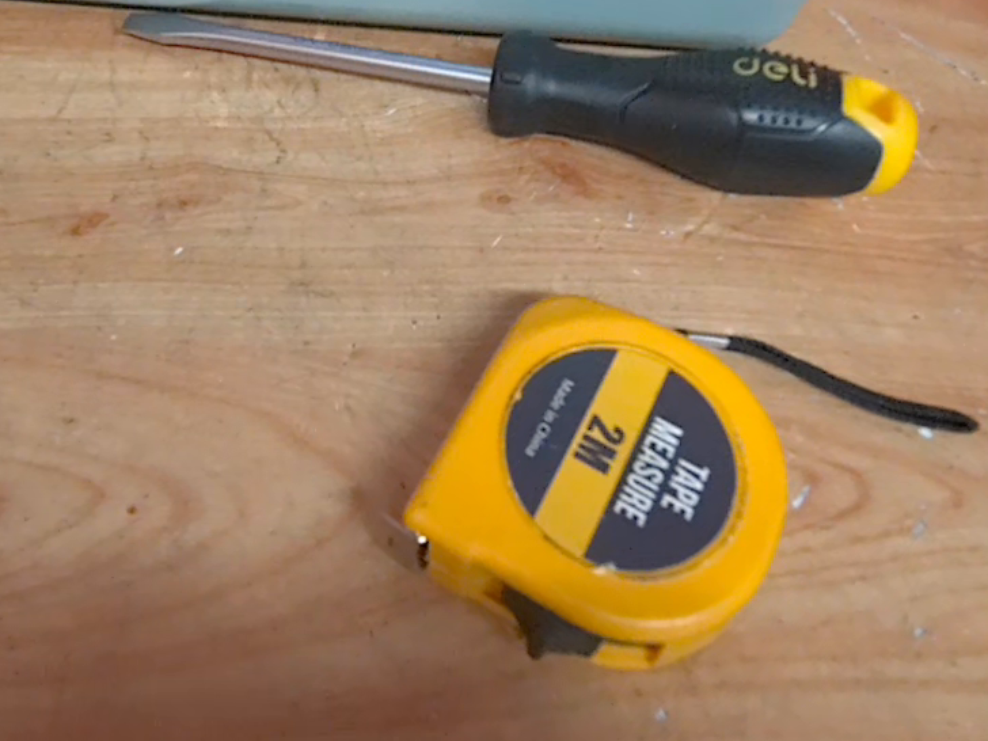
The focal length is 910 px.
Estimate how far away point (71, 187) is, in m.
0.22
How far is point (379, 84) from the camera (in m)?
0.24
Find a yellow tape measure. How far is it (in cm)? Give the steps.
Pixel: (599, 502)
Opposite edges: (525, 640), (702, 347)
Span in pixels = √((702 − 525)² + (640 − 347)²) = 342 px
Physical span ≈ 6.1 cm
Depth = focal length × physical span / span in pixels = 910 × 6.1 / 342 = 16.2 cm
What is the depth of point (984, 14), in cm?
26.9
